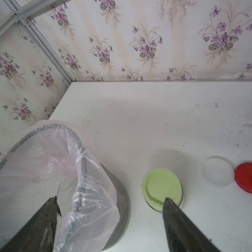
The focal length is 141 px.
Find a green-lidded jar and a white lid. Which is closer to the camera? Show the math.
Green-lidded jar: pixel (161, 188), depth ≈ 30.0 cm
White lid: pixel (217, 170), depth ≈ 35.1 cm
Compare the depths: 30.0 < 35.1
Answer: green-lidded jar
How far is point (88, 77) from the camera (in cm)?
83.7
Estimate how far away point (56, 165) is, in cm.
35.8
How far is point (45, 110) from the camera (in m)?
0.83
